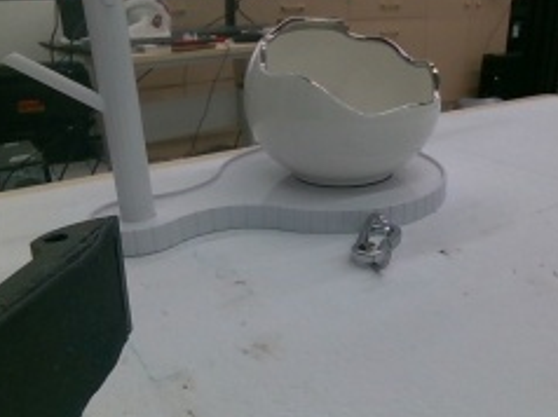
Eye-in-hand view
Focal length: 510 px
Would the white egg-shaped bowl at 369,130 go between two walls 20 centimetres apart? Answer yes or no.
Yes
